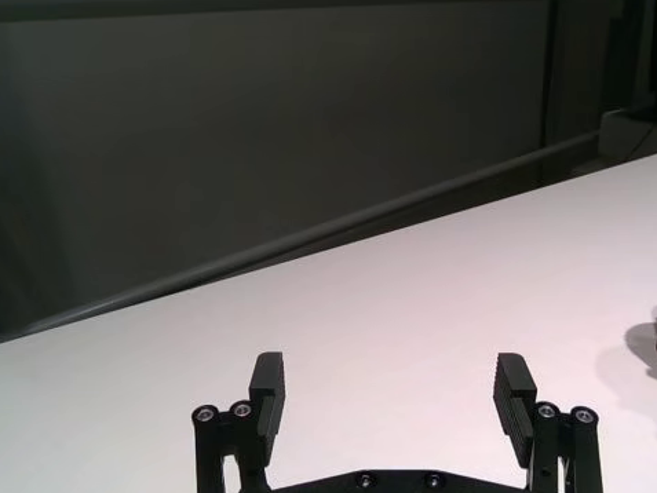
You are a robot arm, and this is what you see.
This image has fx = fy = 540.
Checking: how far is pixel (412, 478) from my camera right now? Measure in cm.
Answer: 10.8 cm.
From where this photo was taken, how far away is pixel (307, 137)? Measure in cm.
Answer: 99.6 cm.
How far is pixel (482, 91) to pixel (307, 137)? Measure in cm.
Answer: 51.8 cm.
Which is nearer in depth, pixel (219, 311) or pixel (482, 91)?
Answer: Pixel (219, 311).
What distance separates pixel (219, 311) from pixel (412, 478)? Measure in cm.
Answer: 31.2 cm.
